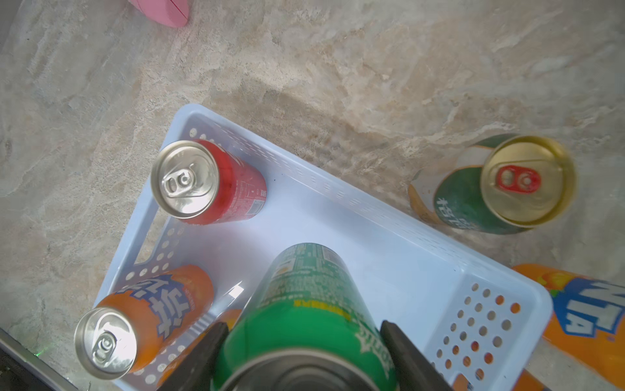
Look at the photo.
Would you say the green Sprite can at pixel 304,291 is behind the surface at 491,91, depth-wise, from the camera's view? no
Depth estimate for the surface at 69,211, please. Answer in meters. about 0.313 meters
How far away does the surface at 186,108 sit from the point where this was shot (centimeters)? about 20.0 centimeters
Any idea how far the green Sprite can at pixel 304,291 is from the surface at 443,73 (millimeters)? about 291 millimeters
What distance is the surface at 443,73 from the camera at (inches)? about 9.9 inches
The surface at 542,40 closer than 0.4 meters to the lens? yes
